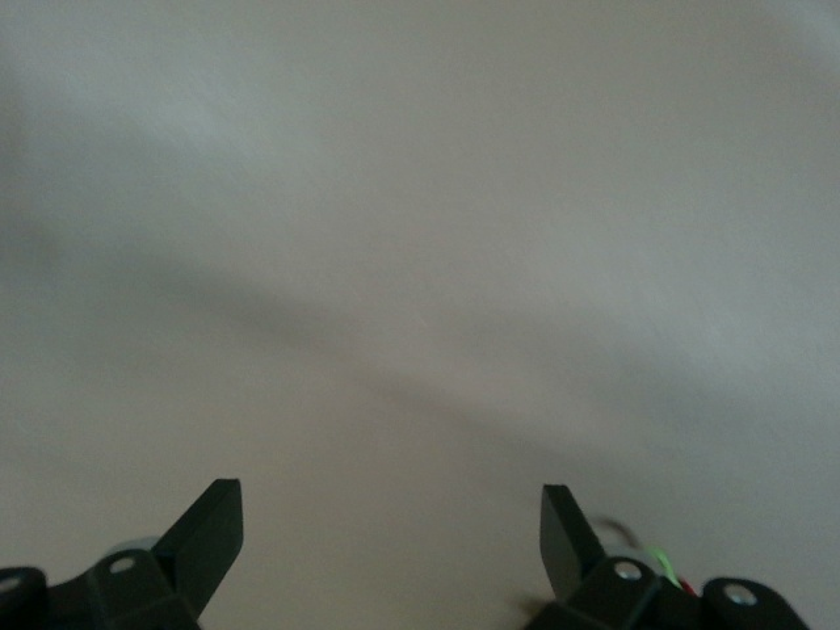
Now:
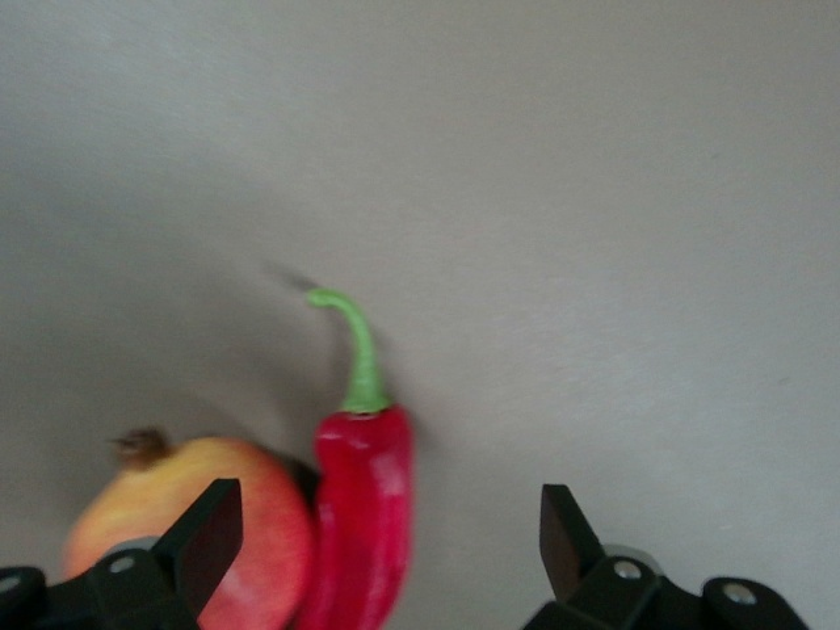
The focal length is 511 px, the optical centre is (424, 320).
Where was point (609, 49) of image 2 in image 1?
[757, 349]
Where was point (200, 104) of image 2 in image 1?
[530, 448]
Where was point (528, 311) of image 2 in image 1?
[735, 504]
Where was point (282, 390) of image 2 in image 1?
hidden
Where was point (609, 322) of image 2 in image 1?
[786, 497]
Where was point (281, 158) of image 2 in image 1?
[580, 463]
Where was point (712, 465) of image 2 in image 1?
out of view
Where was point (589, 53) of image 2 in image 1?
[746, 355]
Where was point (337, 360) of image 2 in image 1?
hidden
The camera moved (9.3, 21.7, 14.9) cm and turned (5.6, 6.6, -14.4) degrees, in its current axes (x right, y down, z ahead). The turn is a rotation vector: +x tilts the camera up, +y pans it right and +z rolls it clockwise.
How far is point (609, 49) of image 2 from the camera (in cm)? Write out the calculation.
Match in image 1: (757, 349)
Lens distortion: small
Without the rotation = (757, 349) rotated by (-5.6, -6.6, 14.4) degrees = (662, 467)
Shift in y = 467 - 49 = 418 px
Pixels from centre = 467 - 320 = 147 px
Depth = (focal length * move down - pixels from centre * move ahead) / shift = (511 * 21.7 - 147 * 14.9) / 418 = (11088.7 - 2190.3) / 418 = 8898.4 / 418 = 21.3 cm
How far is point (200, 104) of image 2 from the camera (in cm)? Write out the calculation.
Match in image 1: (530, 448)
Lens distortion: small
Without the rotation = (530, 448) rotated by (-5.6, -6.6, 14.4) degrees = (431, 516)
Shift in y = 516 - 104 = 412 px
Pixels from centre = 516 - 320 = 196 px
Depth = (focal length * move down - pixels from centre * move ahead) / shift = (511 * 21.7 - 196 * 14.9) / 412 = (11088.7 - 2920.4) / 412 = 8168.3 / 412 = 19.8 cm
